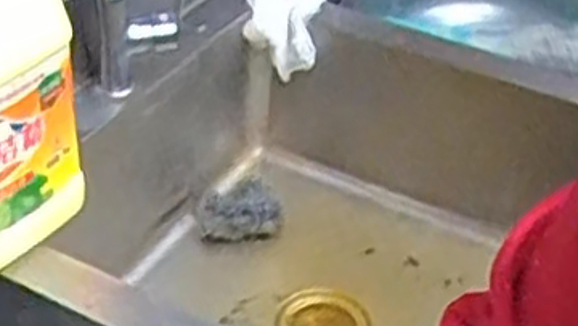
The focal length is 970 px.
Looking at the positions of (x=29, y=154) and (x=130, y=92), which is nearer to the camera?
(x=29, y=154)

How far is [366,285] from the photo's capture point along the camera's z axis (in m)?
1.30

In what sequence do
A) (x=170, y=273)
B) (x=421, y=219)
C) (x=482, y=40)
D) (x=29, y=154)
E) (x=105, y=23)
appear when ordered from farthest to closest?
(x=482, y=40) → (x=421, y=219) → (x=170, y=273) → (x=105, y=23) → (x=29, y=154)

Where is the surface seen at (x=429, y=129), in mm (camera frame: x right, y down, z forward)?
(214, -51, 1481)

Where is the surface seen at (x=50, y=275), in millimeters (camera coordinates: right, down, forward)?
(-219, 103, 895)

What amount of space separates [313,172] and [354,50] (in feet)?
0.67

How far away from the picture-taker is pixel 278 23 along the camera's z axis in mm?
1331

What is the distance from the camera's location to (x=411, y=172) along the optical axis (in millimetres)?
1450

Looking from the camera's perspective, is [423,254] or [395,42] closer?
[423,254]

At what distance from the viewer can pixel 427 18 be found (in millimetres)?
1585

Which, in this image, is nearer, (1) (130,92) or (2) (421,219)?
(1) (130,92)

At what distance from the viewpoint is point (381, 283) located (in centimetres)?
130.1

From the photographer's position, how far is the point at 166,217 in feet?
4.37

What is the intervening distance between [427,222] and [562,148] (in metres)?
0.24

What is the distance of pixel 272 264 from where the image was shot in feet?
4.29

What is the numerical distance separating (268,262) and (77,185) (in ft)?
1.36

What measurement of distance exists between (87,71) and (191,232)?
0.30m

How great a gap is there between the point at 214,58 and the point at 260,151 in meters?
0.19

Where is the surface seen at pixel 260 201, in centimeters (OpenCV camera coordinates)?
(-4.0, 5.5, 137.9)

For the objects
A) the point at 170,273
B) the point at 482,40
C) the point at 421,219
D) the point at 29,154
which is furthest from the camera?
the point at 482,40

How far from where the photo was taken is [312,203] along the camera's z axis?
1.40 metres

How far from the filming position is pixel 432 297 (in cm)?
128.0

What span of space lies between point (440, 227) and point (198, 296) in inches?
14.57
